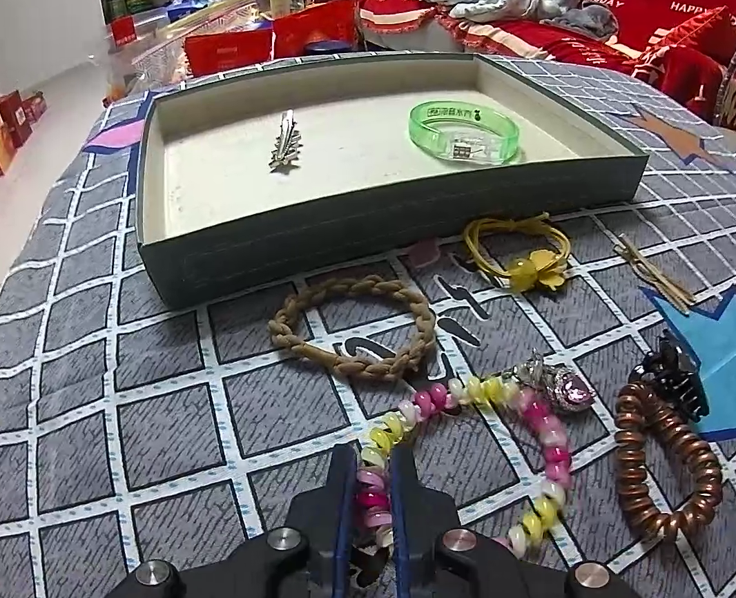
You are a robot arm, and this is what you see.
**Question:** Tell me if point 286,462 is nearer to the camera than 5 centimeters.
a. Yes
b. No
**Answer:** b. No

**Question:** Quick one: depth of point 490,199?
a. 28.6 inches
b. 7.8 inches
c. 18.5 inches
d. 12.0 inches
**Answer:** b. 7.8 inches

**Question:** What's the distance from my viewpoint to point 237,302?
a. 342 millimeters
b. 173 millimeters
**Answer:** b. 173 millimeters

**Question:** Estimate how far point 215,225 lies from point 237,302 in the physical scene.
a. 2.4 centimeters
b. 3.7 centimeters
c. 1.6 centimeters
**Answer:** b. 3.7 centimeters

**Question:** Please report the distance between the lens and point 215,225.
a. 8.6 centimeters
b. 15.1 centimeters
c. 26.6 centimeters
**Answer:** b. 15.1 centimeters

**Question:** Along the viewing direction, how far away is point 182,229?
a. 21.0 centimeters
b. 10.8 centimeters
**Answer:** a. 21.0 centimeters

